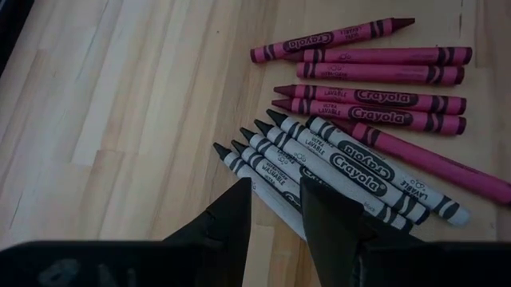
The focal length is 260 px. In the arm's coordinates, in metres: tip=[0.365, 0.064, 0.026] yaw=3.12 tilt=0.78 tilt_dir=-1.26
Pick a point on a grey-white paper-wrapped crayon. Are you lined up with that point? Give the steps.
Grey-white paper-wrapped crayon: pixel (355, 171)
Spot straight below the gripper: (290, 198)
Gap right in the picture ≈ 0.031 m
Gap up in the picture ≈ 0.011 m
Picture right, in the arm's axes = (cos(yaw), sin(yaw)) = (cos(3.12), sin(3.12)) = (-1.000, 0.022)
Picture up, in the arm's axes = (-sin(yaw), cos(yaw)) = (-0.022, -1.000)
Move = gap right × picture right + gap up × picture up = 0.031 × (-1.000, 0.022) + 0.011 × (-0.022, -1.000) = (-0.031, -0.010) m
New position = tip + move = (0.365, 0.064) + (-0.031, -0.010) = (0.334, 0.054) m
Distance to move = √((-0.031)² + (-0.010)²) = 0.033 m
Lined up (within 0.02 m)? 0.033 ≥ 0.02, so no
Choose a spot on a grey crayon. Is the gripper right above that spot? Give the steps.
Grey crayon: pixel (442, 206)
Spot straight below the gripper: (290, 198)
Gap right in the picture ≈ 0.064 m
Gap up in the picture ≈ -0.007 m
Picture right, in the arm's axes = (cos(yaw), sin(yaw)) = (cos(3.12), sin(3.12)) = (-1.000, 0.022)
Picture up, in the arm's axes = (-sin(yaw), cos(yaw)) = (-0.022, -1.000)
Move = gap right × picture right + gap up × picture up = 0.064 × (-1.000, 0.022) + (-0.007) × (-0.022, -1.000) = (-0.064, 0.008) m
New position = tip + move = (0.365, 0.064) + (-0.064, 0.008) = (0.301, 0.072) m
Distance to move = √((-0.064)² + 0.008²) = 0.064 m
Lined up (within 0.02 m)? 0.064 ≥ 0.02, so no
